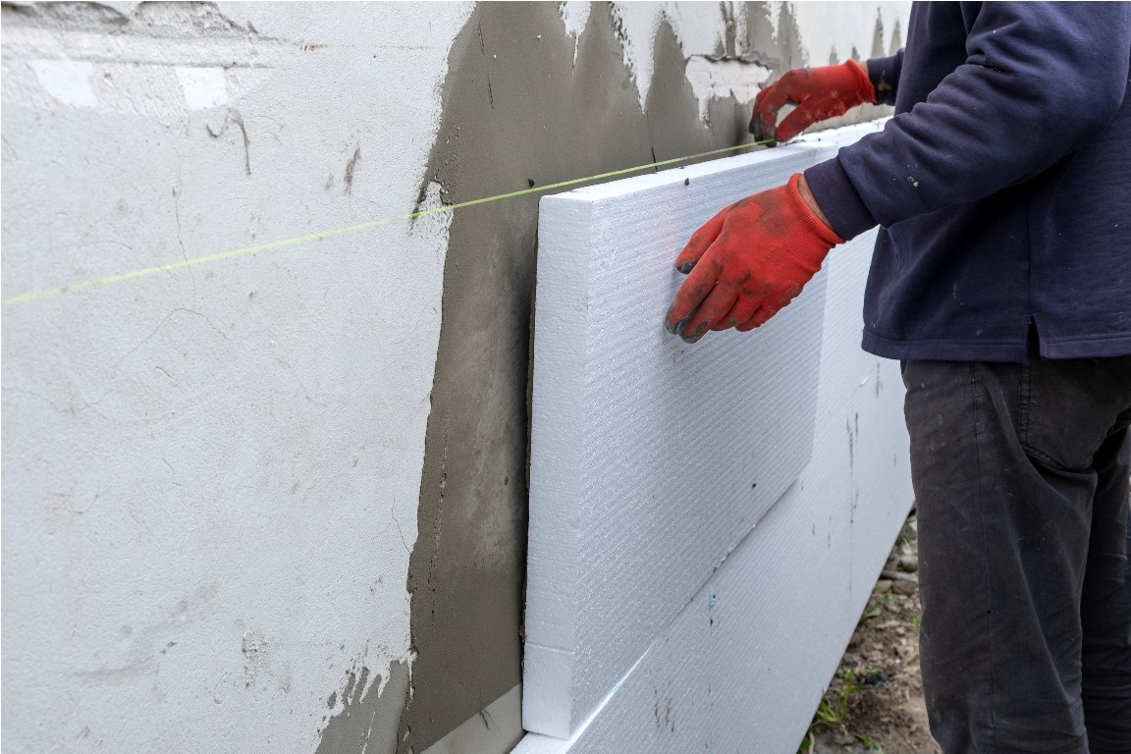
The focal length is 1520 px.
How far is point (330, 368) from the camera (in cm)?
116.1
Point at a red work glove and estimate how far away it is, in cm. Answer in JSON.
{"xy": [748, 263], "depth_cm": 143.0}
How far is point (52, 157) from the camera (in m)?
0.969
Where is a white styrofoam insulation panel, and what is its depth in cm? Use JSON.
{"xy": [646, 424], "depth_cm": 146.1}
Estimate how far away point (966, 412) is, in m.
1.558
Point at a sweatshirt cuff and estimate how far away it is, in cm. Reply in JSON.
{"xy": [839, 199], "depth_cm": 145.2}
